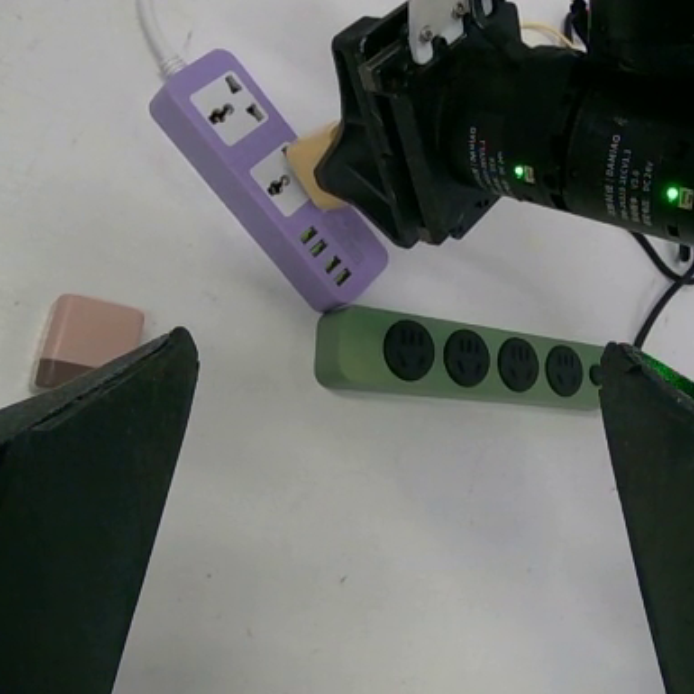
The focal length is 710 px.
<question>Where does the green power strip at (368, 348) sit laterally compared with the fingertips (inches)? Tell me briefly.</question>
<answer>Estimate: 1.1in left.</answer>
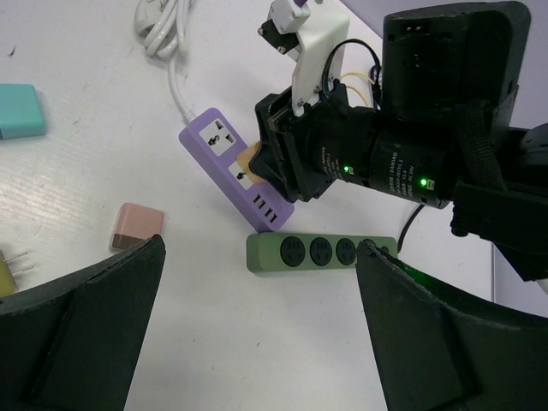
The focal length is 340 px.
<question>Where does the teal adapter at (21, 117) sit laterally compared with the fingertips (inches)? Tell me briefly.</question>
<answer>Estimate: 8.3in left.</answer>
